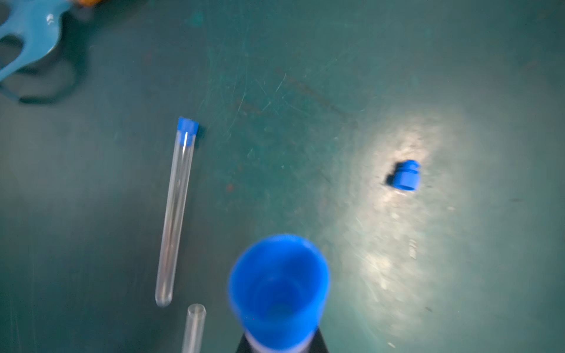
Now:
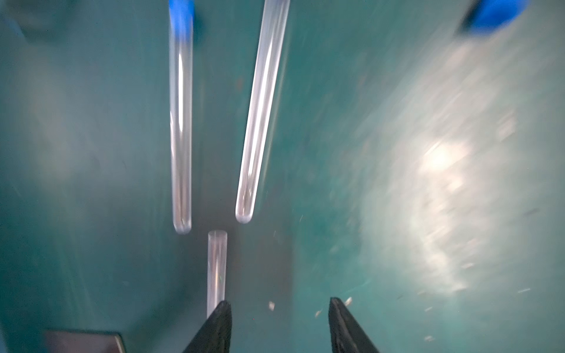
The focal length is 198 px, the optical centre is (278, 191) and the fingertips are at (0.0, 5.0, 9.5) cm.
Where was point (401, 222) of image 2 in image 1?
[347, 308]
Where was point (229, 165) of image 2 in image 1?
[213, 253]
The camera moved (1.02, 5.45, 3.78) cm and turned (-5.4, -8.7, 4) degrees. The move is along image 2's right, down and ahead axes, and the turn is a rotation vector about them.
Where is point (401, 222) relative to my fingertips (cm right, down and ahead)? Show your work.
Same point in image 1: (347, 308)
Lens distortion: small, but non-square pixels can throw off triangulation
Estimated depth ≈ 12.8 cm
Right of the camera ≈ 7.9 cm
Down from the camera ≈ 1.8 cm
From the fingertips = (right, down, depth) - fingertips = (7.9, 1.8, 12.8) - (0.0, 5.0, 9.5) = (7.9, -3.2, 3.3) cm
Would the fingertips close on that exact spot? no
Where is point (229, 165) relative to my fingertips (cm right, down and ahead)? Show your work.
Same point in image 1: (213, 253)
Lens distortion: small, but non-square pixels can throw off triangulation
Estimated depth ≈ 15.2 cm
Right of the camera = (x - centre x) × depth / focal length = (229 - 278) × 15.2 / 198 = -3.8 cm
Down from the camera = (y - centre y) × depth / focal length = (165 - 191) × 15.2 / 198 = -2.0 cm
From the fingertips = (right, down, depth) - fingertips = (-3.8, -2.0, 15.2) - (0.0, 5.0, 9.5) = (-3.8, -7.0, 5.7) cm
Would the fingertips close on that exact spot? no
